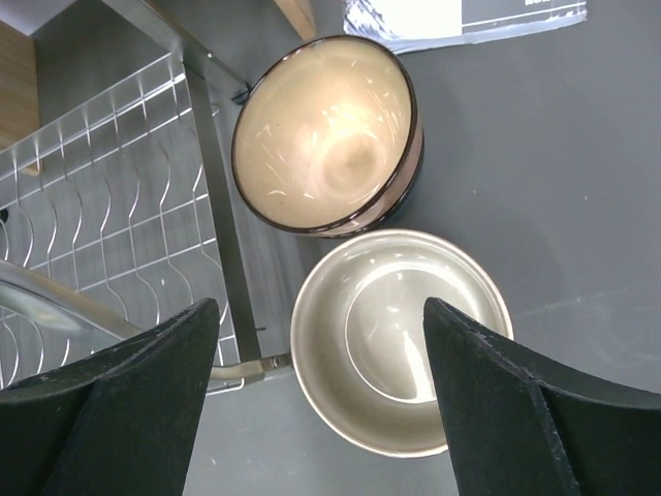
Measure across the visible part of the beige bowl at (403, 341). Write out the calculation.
Actual span: about 14.2 cm
Opposite edges: (336, 432), (448, 243)
Span in pixels = sqrt((448 - 336)^2 + (432 - 243)^2) = 220 px
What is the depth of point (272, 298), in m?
0.36
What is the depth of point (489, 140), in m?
0.31
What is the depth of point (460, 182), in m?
0.31
